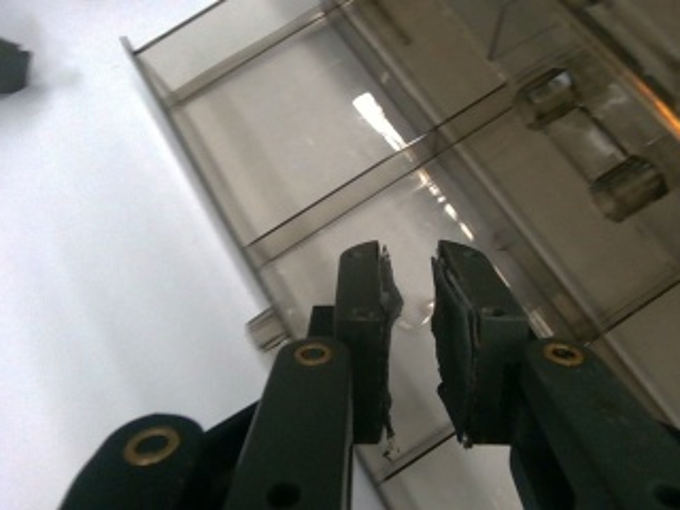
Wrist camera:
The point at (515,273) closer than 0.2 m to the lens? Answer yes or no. yes
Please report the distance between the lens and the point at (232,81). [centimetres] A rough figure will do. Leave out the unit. 17
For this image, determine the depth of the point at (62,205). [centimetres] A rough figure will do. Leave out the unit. 17
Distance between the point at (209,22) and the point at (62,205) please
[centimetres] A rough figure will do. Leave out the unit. 9
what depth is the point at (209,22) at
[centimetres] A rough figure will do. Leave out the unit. 18
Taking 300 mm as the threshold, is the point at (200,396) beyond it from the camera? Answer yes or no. no
